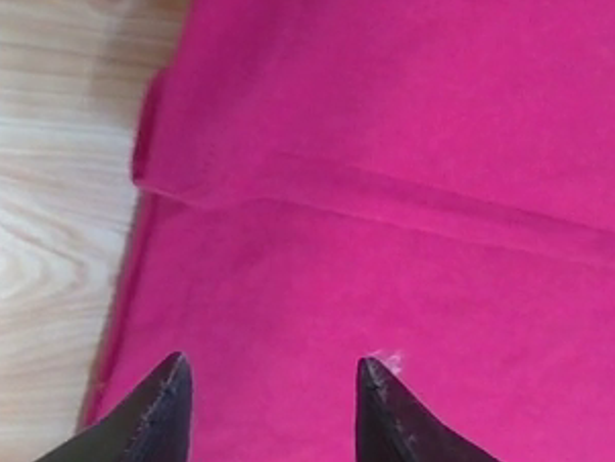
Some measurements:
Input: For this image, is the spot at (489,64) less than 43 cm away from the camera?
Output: yes
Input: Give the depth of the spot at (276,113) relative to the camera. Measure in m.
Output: The camera is 0.199 m from the spot at (276,113).
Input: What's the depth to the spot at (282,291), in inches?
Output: Somewhere near 9.1 in.
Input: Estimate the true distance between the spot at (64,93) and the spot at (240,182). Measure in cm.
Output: Roughly 4.8 cm in a straight line.
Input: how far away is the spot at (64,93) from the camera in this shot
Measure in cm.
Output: Looks like 18.5 cm.
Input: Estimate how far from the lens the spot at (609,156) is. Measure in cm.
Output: 24.7 cm, roughly.
